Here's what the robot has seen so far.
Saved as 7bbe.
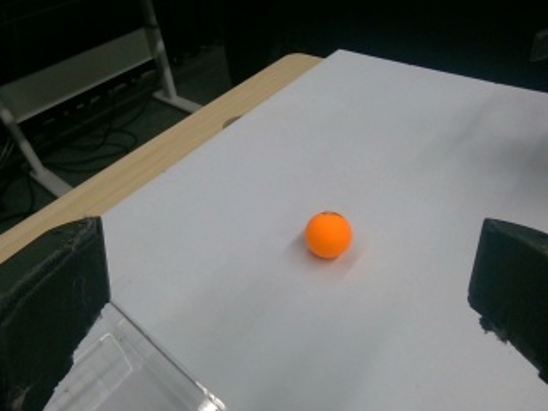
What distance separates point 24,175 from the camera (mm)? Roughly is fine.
1614mm.
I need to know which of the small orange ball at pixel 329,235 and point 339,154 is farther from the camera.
Point 339,154.
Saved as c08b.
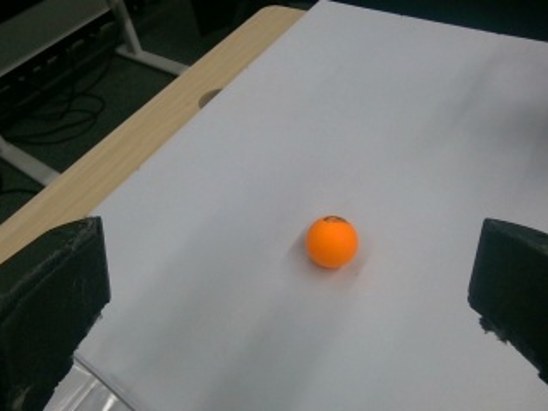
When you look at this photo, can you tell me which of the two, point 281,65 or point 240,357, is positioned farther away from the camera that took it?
Point 281,65.
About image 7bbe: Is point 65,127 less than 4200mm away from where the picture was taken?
Yes.
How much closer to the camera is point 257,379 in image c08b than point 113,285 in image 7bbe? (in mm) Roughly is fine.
74mm.
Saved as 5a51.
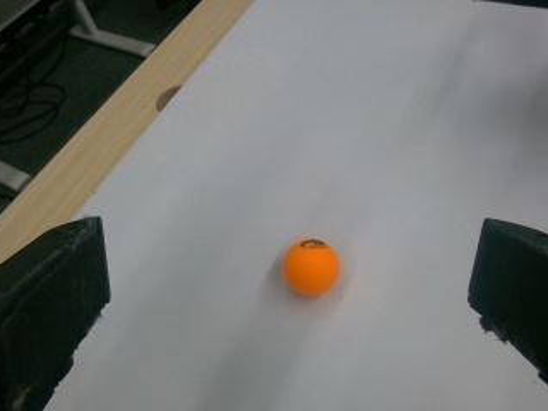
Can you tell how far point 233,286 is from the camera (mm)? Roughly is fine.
293mm.
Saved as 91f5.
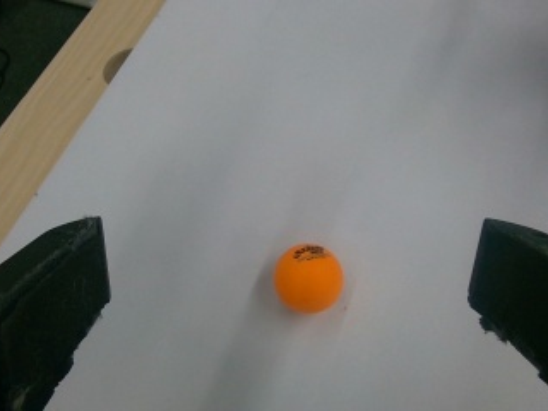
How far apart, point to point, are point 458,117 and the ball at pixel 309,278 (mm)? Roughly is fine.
176mm.
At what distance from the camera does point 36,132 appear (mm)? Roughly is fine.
337mm.
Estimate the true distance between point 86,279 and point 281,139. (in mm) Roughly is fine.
229mm.
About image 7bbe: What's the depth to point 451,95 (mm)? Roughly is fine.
521mm.
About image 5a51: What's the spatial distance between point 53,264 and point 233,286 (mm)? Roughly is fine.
234mm.
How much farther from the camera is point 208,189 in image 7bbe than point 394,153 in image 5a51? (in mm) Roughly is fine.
79mm.
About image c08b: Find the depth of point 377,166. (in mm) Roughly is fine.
369mm.
